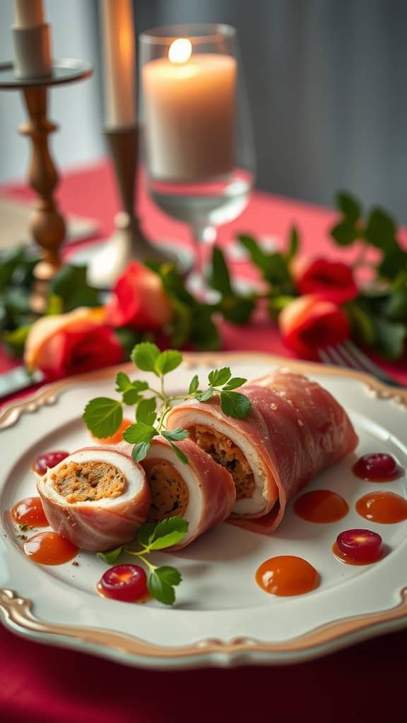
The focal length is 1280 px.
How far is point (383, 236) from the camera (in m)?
0.911
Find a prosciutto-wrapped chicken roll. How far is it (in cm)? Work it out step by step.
Pixel: (270, 443)
Edge pixels: (213, 458), (347, 418)
Apparent span = √((347 − 213)² + (458 − 418)²) = 140 px
Physical span ≈ 7.8 cm
Depth = focal length × physical span / apparent span = 1280 × 7.8 / 140 = 71.3 cm
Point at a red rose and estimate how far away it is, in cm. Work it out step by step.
Pixel: (71, 344)
Edge pixels: (25, 350), (116, 338)
Apparent span = √((116 − 25)² + (350 − 338)²) = 92 px
Physical span ≈ 6.0 cm
Depth = focal length × physical span / apparent span = 1280 × 6.0 / 92 = 83.5 cm
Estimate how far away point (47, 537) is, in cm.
68.0
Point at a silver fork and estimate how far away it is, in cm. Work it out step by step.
Pixel: (354, 361)
Edge pixels: (321, 348), (402, 385)
Apparent span = √((402 − 321)² + (385 − 348)²) = 89 px
Physical span ≈ 6.0 cm
Depth = focal length × physical span / apparent span = 1280 × 6.0 / 89 = 86.3 cm
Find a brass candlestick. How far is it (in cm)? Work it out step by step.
Pixel: (126, 217)
Edge pixels: (110, 288), (127, 126)
Apparent span = √((127 − 110)² + (288 − 126)²) = 163 px
Physical span ≈ 12.5 cm
Depth = focal length × physical span / apparent span = 1280 × 12.5 / 163 = 98.2 cm
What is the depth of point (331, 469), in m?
0.743
